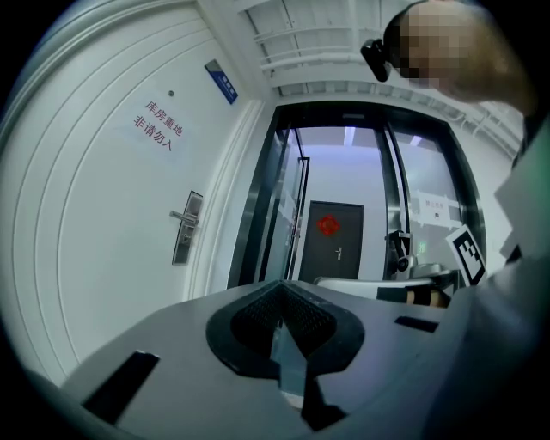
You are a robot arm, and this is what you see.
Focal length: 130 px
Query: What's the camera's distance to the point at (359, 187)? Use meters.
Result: 3.272 m.
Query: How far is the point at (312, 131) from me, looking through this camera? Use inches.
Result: 147.4 in.
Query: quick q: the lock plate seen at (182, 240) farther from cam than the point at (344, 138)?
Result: Nope.
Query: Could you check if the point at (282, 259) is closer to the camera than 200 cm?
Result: Yep.
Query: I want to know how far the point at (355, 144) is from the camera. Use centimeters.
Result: 356.5 cm.
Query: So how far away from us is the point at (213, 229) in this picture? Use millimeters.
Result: 604 mm.
